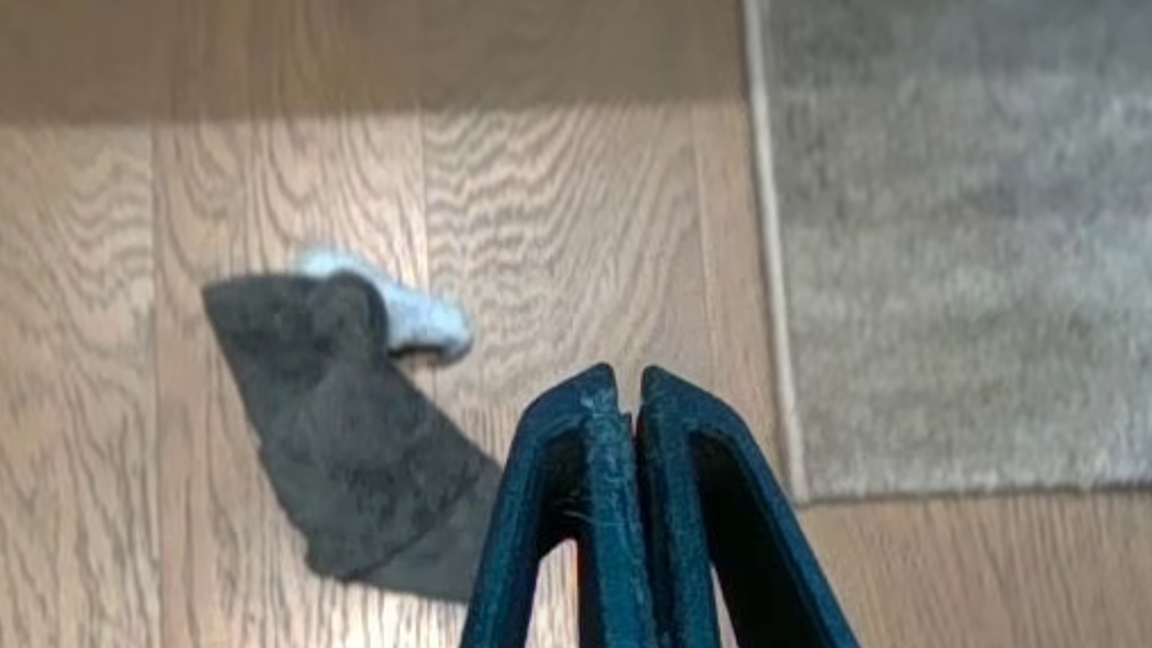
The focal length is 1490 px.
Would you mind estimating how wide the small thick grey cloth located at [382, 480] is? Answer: 0.073 m
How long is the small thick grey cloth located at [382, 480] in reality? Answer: 0.154 m
